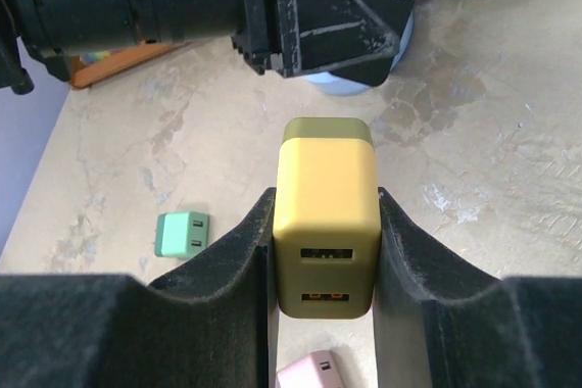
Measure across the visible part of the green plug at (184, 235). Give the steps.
Real size: about 4.9 cm
Endpoints: (156, 235), (207, 235)
Size in pixels = 207 - 156 = 51 px
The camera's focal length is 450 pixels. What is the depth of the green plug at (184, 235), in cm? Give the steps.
Depth = focal length * real size / size in pixels = 450 * 4.9 / 51 = 43.2 cm
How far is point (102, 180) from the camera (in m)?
0.555
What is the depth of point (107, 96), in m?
0.602
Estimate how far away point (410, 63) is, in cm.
34.3
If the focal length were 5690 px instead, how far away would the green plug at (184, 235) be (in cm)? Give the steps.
Depth = focal length * real size / size in pixels = 5690 * 4.9 / 51 = 546.7 cm
